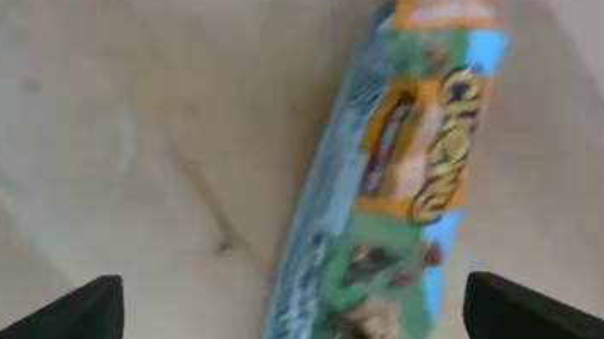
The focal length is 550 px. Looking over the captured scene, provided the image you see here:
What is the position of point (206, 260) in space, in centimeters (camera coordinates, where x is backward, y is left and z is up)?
(-14.1, 2.5, -2.3)

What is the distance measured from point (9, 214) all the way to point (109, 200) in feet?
0.090

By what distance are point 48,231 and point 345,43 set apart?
0.089m

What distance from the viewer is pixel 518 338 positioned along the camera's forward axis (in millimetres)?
91

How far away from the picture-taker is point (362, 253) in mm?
121

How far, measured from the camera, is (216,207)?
0.138 meters

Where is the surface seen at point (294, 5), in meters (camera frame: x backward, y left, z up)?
(-0.127, 0.002, 0.036)

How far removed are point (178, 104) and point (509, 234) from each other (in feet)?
0.285

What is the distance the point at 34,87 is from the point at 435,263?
104 mm

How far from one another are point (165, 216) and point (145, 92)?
0.102 feet

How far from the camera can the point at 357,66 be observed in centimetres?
11.5

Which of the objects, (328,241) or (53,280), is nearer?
(328,241)

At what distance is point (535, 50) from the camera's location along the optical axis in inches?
5.11

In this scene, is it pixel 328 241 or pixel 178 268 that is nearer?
pixel 328 241

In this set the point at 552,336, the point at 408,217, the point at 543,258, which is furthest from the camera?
the point at 543,258

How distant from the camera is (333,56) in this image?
12.9 cm

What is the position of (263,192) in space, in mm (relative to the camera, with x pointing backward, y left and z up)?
(-137, 10, -6)

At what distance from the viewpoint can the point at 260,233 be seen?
13.9 cm

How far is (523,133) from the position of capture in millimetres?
134

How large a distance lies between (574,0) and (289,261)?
0.281 ft

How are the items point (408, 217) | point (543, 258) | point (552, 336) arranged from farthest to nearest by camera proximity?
1. point (543, 258)
2. point (408, 217)
3. point (552, 336)

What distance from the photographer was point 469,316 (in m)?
0.109

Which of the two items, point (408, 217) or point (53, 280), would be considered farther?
point (53, 280)
